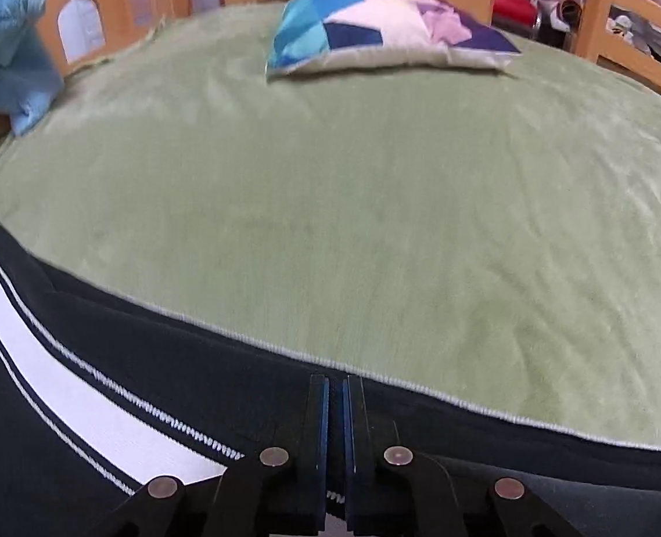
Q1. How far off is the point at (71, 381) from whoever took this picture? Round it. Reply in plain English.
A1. 14 centimetres, roughly.

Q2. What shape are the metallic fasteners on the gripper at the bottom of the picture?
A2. Round

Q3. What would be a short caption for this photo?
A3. Robot gripper facing a green-covered bed

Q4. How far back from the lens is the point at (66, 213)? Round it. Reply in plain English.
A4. Estimated at 27 centimetres.

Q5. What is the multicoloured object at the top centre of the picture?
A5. A pillow

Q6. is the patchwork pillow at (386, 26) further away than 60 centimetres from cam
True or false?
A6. false

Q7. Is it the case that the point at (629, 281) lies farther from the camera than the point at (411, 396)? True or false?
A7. true

